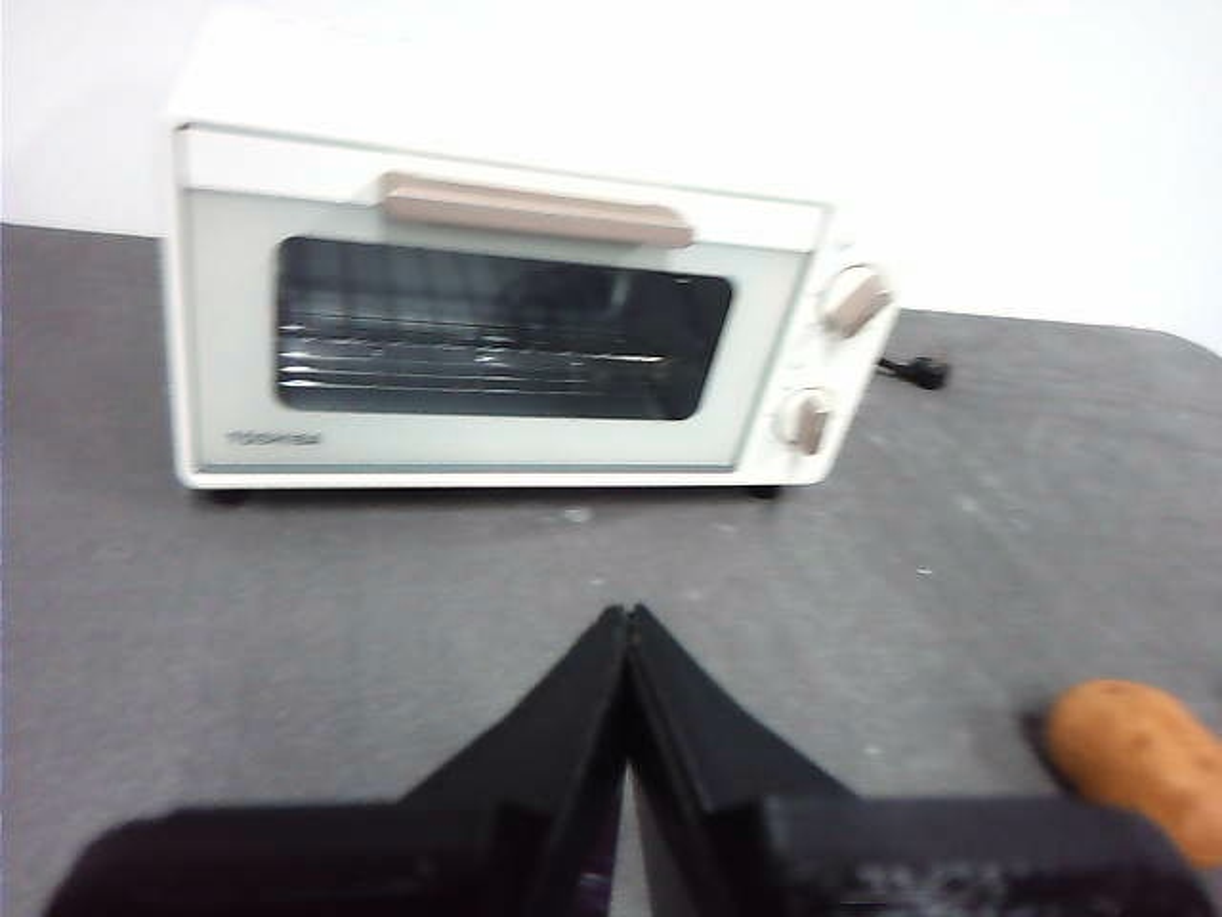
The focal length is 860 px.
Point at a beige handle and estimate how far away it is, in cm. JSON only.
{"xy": [413, 199], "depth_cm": 34.2}
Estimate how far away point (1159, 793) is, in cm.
36.9
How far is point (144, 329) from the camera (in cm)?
58.1
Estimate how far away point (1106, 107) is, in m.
0.86
